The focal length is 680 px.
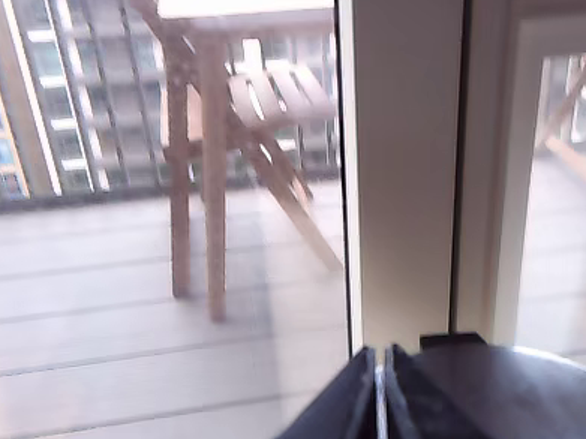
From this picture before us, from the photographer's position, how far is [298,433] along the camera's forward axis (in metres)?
0.096

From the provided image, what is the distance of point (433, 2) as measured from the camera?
0.568 metres

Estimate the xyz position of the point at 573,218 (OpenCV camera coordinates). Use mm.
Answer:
(327, -2, 766)

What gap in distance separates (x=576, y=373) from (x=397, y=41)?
0.321m

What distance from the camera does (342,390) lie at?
0.109 meters

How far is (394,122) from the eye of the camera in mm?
614

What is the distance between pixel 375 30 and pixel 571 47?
0.196m

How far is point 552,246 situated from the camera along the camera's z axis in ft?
2.538

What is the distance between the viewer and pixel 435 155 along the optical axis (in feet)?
2.068

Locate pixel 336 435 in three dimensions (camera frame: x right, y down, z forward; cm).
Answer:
(0.6, 3.0, 9.4)

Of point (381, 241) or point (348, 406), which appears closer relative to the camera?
point (348, 406)

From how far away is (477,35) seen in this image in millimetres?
580

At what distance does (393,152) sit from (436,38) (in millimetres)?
110

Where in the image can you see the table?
(540,414)

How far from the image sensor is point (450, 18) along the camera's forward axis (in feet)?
1.886

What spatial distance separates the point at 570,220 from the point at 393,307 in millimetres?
245
